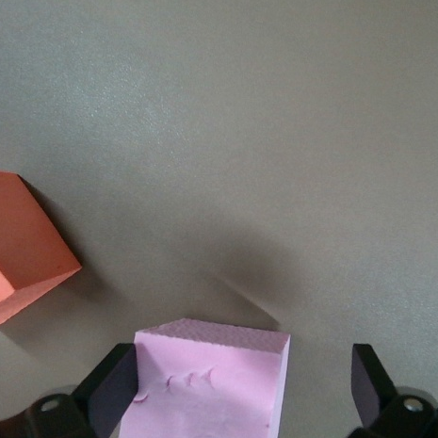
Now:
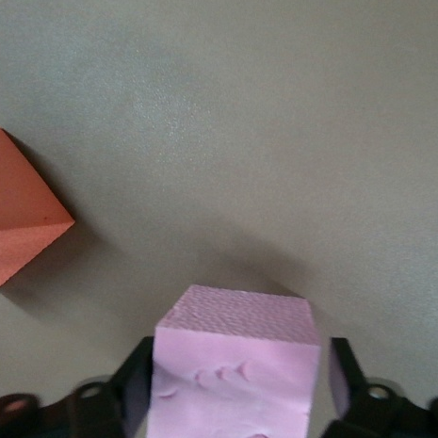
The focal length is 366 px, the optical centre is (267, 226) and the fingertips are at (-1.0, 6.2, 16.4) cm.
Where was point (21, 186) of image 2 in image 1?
[37, 237]
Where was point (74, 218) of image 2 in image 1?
[81, 263]
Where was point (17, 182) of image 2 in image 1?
[34, 232]
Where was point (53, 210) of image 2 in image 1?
[64, 258]
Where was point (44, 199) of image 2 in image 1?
[57, 247]
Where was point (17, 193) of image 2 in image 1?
[34, 244]
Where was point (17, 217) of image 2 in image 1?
[36, 270]
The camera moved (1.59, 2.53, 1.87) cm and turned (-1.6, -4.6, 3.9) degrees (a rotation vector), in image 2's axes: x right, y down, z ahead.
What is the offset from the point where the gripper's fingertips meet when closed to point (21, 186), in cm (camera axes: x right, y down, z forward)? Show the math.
Match in image 1: (37, 237)
Lens distortion: small
Corrected for the turn = (37, 237) rotated by (1.6, 4.6, -3.9) degrees = (77, 240)
Disparity in x = 77 - 21 = 56 px
Pixels from centre = 77 - 267 = -190 px
Depth = (focal length * move right - pixels from centre * move ahead) / disparity = (366 * 1.59 - (-190) * 1.87) / 56 = (581.94 - (-355.3)) / 56 = 937.24 / 56 = 16.7 cm
Right of the camera ~ -11.4 cm
Down from the camera ~ -1.8 cm
From the fingertips = (right, down, depth) - fingertips = (-11.4, -1.8, 16.7) - (-1.0, 6.2, 16.4) = (-10.4, -8.0, 0.3) cm
Would closing now pinch that exact spot? no
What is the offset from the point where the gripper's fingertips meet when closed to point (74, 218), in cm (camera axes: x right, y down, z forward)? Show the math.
Match in image 1: (81, 263)
Lens distortion: small
Corrected for the turn = (81, 263) rotated by (1.6, 4.6, -3.9) degrees = (119, 263)
Disparity in x = 119 - 74 = 45 px
Pixels from centre = 119 - 267 = -148 px
Depth = (focal length * move right - pixels from centre * move ahead) / disparity = (366 * 1.59 - (-148) * 1.87) / 45 = (581.94 - (-276.76)) / 45 = 858.7 / 45 = 19.1 cm
Right of the camera = (x - centre x) * depth / focal length = (74 - 267) * 19.1 / 366 = -10.1 cm
Down from the camera = (y - centre y) * depth / focal length = (218 - 226) * 19.1 / 366 = -0.4 cm
From the fingertips = (right, down, depth) - fingertips = (-10.1, -0.4, 19.1) - (-1.0, 6.2, 16.4) = (-9.1, -6.6, 2.7) cm
Would closing now pinch that exact spot? no
